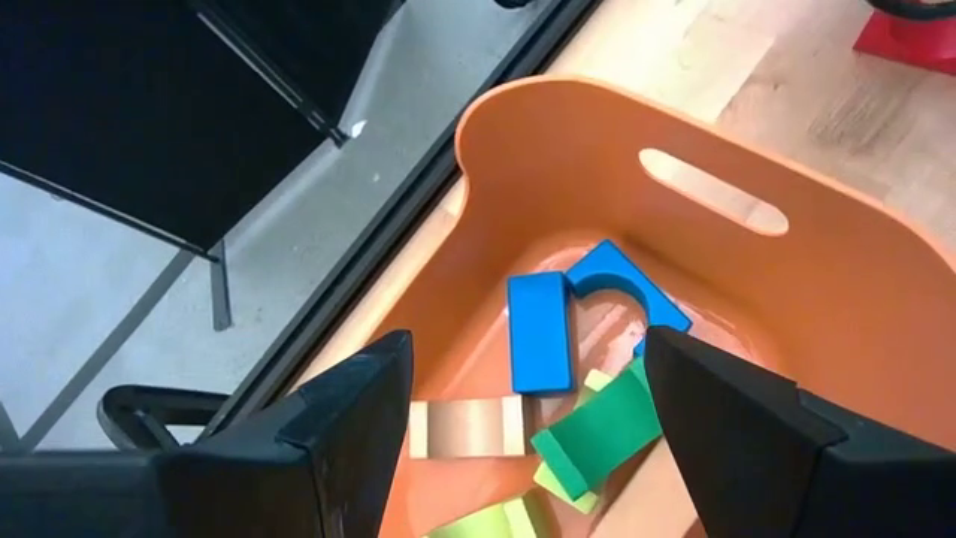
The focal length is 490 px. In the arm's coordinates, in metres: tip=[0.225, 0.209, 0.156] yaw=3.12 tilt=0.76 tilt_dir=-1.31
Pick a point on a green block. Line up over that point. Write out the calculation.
Green block: at (598, 431)
Where the gripper would land: (574, 408)
Error right in the picture: about 0.009 m
Error up in the picture: about -0.010 m
Picture right, in the arm's axes = (cos(yaw), sin(yaw)) = (cos(3.12), sin(3.12)) = (-1.000, 0.022)
Picture up, in the arm's axes = (-sin(yaw), cos(yaw)) = (-0.022, -1.000)
Move = error right * picture right + error up * picture up = 0.009 * (-1.000, 0.022) + (-0.010) * (-0.022, -1.000) = (-0.009, 0.010) m
Target = tip + move = (0.225, 0.209) + (-0.009, 0.010) = (0.216, 0.219) m
Length of the move = sqrt((-0.009)^2 + 0.010^2) = 0.013 m
Lined up already (within 0.02 m)? 0.013 < 0.02, so yes
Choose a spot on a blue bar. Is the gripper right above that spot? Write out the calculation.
Blue bar: at (538, 332)
Where the gripper would land: (574, 408)
Error right in the picture: about -0.017 m
Error up in the picture: about 0.040 m
Picture right, in the arm's axes = (cos(yaw), sin(yaw)) = (cos(3.12), sin(3.12)) = (-1.000, 0.022)
Picture up, in the arm's axes = (-sin(yaw), cos(yaw)) = (-0.022, -1.000)
Move = error right * picture right + error up * picture up = -0.017 * (-1.000, 0.022) + 0.040 * (-0.022, -1.000) = (0.016, -0.040) m
Target = tip + move = (0.225, 0.209) + (0.016, -0.040) = (0.241, 0.169) m
Length of the move = sqrt(0.016^2 + (-0.040)^2) = 0.043 m
Lined up (within 0.02 m)? 0.043 >= 0.02, so no
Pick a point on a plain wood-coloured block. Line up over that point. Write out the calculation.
Plain wood-coloured block: at (465, 429)
Where the gripper would land: (574, 408)
Error right in the picture: about -0.058 m
Error up in the picture: about -0.006 m
Picture right, in the arm's axes = (cos(yaw), sin(yaw)) = (cos(3.12), sin(3.12)) = (-1.000, 0.022)
Picture up, in the arm's axes = (-sin(yaw), cos(yaw)) = (-0.022, -1.000)
Move = error right * picture right + error up * picture up = -0.058 * (-1.000, 0.022) + (-0.006) * (-0.022, -1.000) = (0.058, 0.005) m
Target = tip + move = (0.225, 0.209) + (0.058, 0.005) = (0.283, 0.214) m
Length of the move = sqrt(0.058^2 + 0.005^2) = 0.058 m
Lined up already (within 0.02 m)? 0.058 >= 0.02, so no
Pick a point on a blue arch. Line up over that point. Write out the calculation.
Blue arch: at (625, 283)
Where the gripper would land: (574, 408)
Error right in the picture: about 0.029 m
Error up in the picture: about 0.063 m
Picture right, in the arm's axes = (cos(yaw), sin(yaw)) = (cos(3.12), sin(3.12)) = (-1.000, 0.022)
Picture up, in the arm's axes = (-sin(yaw), cos(yaw)) = (-0.022, -1.000)
Move = error right * picture right + error up * picture up = 0.029 * (-1.000, 0.022) + 0.063 * (-0.022, -1.000) = (-0.030, -0.062) m
Target = tip + move = (0.225, 0.209) + (-0.030, -0.062) = (0.195, 0.147) m
Length of the move = sqrt((-0.030)^2 + (-0.062)^2) = 0.069 m
Lined up already (within 0.02 m)? 0.069 >= 0.02, so no
